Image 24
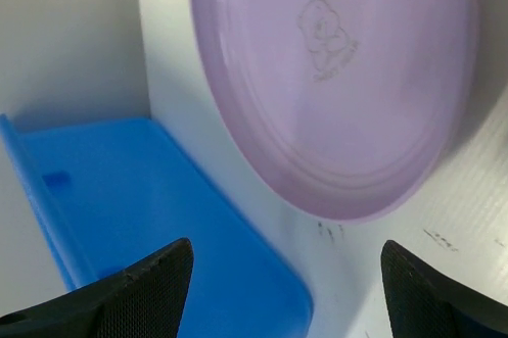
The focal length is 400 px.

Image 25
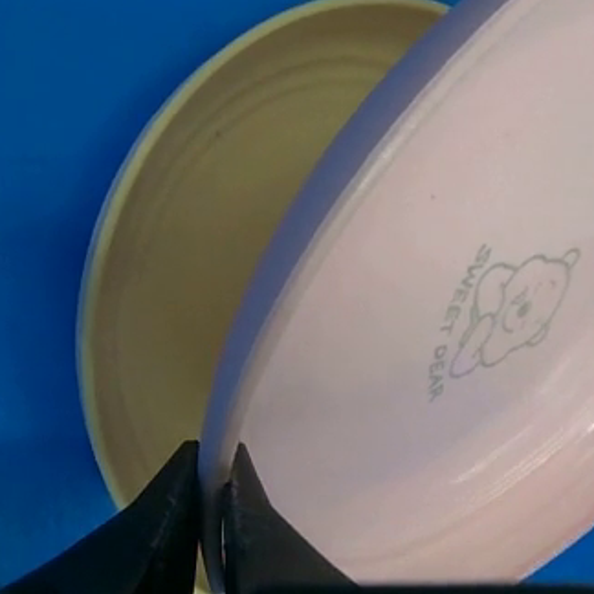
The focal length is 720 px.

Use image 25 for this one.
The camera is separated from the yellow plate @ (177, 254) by 208mm.
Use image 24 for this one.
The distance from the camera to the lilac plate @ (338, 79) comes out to 220mm.
